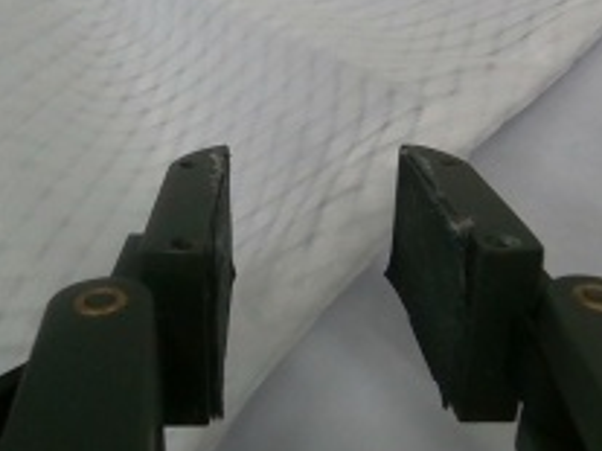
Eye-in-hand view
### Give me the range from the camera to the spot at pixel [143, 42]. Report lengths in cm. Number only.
16.7

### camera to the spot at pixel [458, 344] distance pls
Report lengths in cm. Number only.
7.7

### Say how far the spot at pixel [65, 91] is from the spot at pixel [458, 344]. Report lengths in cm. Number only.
12.4

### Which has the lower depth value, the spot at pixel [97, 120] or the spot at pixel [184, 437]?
spot at pixel [184, 437]

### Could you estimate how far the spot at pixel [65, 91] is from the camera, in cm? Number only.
15.9

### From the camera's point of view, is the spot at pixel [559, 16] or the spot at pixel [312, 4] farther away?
spot at pixel [312, 4]

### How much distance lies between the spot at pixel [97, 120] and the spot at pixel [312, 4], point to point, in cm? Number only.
6.3

